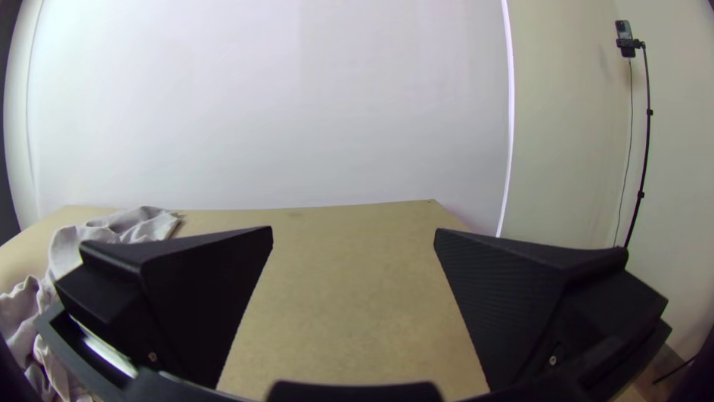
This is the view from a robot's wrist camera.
camera range to pixel (497, 121): 606 mm
pixel (290, 29) distance from lens: 462 mm
distance from camera to pixel (165, 18): 386 mm
depth to pixel (370, 143): 574 mm
pixel (188, 58) depth estimate: 441 mm
